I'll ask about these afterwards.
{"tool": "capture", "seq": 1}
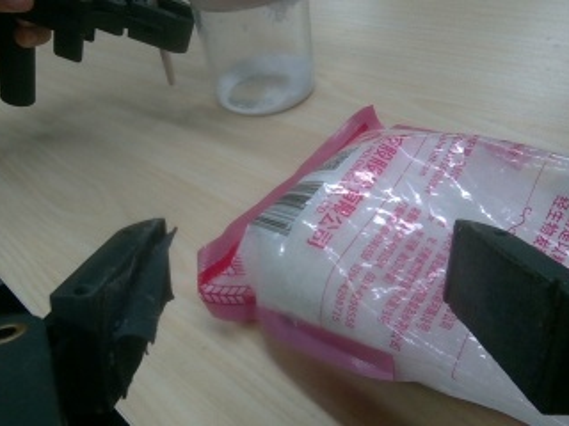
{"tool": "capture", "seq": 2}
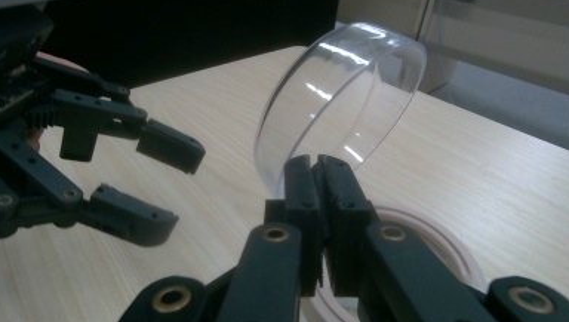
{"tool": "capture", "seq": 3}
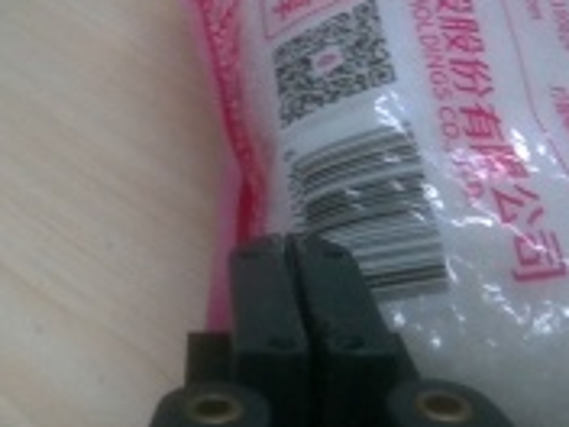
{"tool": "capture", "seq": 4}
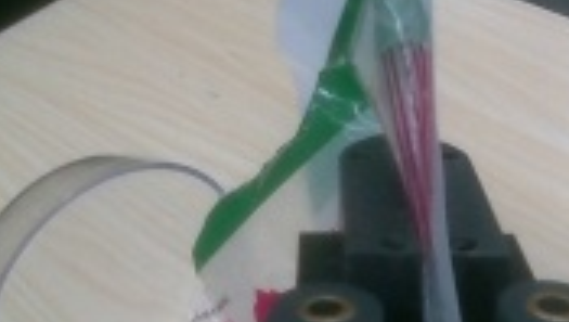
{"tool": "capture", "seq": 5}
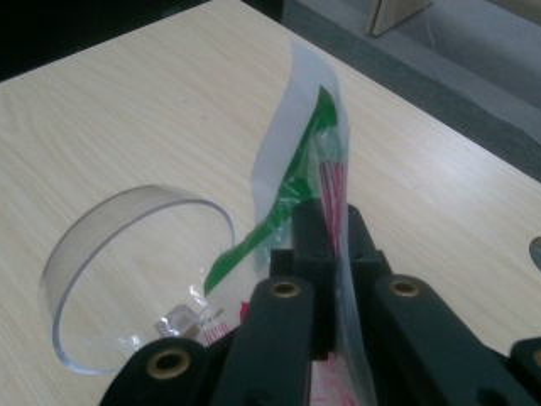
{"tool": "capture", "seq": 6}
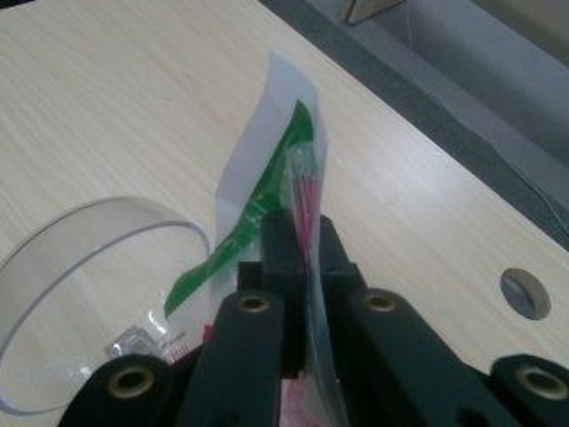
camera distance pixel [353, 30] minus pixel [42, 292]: 151.8 cm
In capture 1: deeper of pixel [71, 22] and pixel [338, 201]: pixel [71, 22]
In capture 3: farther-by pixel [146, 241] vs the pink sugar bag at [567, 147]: 4.2 cm
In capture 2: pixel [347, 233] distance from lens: 7.5 cm
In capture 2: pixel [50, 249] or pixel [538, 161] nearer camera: pixel [50, 249]
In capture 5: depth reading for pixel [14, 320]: 27.2 cm
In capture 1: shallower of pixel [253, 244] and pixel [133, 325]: pixel [133, 325]
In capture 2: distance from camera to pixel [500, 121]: 165.3 cm
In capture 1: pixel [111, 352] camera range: 6.6 cm
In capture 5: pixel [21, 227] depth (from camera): 31.3 cm
